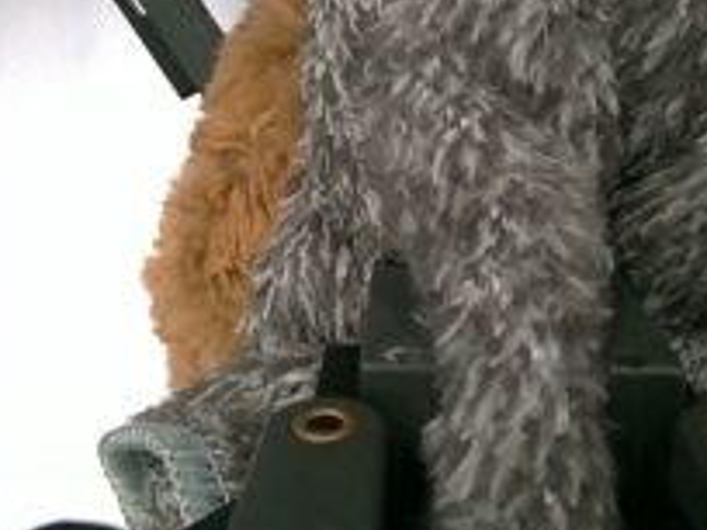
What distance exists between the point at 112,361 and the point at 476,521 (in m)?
0.186

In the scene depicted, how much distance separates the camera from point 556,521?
0.065 metres

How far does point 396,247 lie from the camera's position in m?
0.091

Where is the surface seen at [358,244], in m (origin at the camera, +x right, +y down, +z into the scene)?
(0.001, -0.003, 0.099)

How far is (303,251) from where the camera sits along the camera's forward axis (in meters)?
0.106

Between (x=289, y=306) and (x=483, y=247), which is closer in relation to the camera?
(x=483, y=247)

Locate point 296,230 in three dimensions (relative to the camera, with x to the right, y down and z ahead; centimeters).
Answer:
(-0.8, -0.5, 11.0)

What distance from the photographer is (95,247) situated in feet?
0.817

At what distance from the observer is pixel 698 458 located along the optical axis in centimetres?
6.5

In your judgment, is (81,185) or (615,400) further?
(81,185)

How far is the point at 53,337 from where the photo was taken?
9.43 inches

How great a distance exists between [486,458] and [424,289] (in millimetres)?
22

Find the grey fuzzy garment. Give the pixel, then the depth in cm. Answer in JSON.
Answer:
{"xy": [580, 95], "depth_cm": 8.6}

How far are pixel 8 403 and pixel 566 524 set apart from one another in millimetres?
208

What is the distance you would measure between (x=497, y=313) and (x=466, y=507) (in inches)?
0.73

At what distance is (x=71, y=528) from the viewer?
6.4 centimetres

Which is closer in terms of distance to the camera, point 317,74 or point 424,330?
point 424,330

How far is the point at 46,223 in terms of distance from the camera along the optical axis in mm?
256
